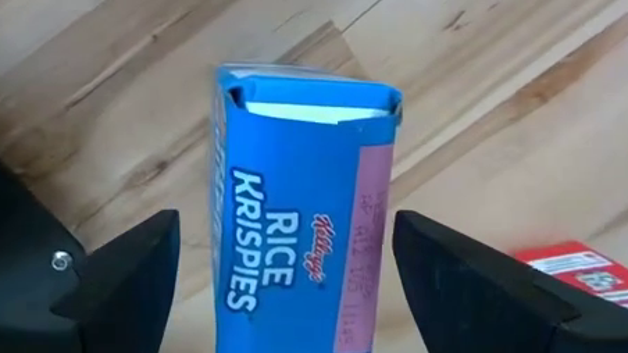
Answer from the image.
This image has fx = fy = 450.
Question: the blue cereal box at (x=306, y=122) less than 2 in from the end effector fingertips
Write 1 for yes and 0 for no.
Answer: 1

